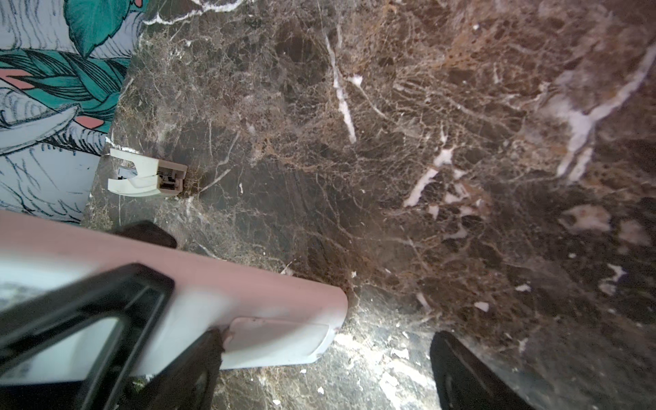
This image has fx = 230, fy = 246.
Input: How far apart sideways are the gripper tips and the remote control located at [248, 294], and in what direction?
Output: 3.1 centimeters left
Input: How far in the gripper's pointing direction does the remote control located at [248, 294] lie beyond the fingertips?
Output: 1.0 centimeters
